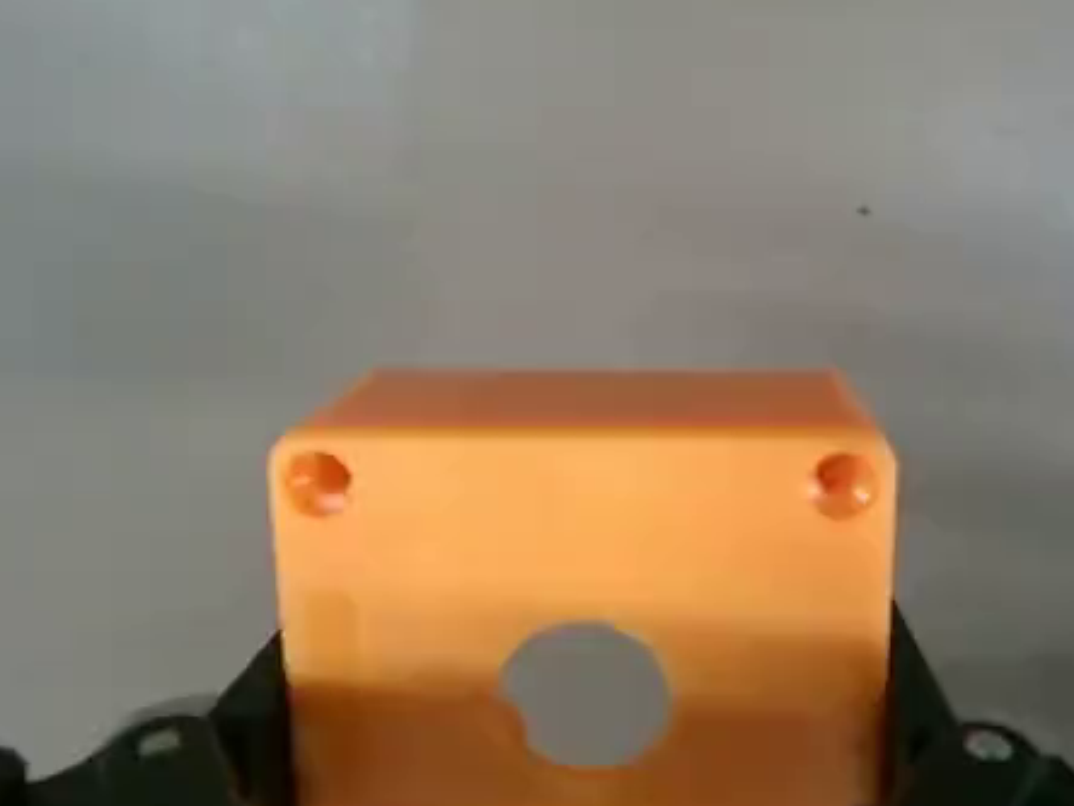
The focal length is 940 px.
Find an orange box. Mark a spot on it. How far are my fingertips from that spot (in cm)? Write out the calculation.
Where the fingertips would meet: pixel (607, 618), depth ≈ 15.6 cm
Orange box: pixel (455, 511), depth ≈ 11.5 cm
Forward = object depth − fingertip depth = 11.5 − 15.6 = -4.1 cm
Right of the fingertips ≈ -1.6 cm
Down from the fingertips ≈ -2.6 cm
Distance = √(forward² + right² + down²) = √((-4.1)² + (-1.6)² + (-2.6)²) = 5.1 cm
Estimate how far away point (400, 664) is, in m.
0.117
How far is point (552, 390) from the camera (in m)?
0.141
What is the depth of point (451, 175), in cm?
36.7
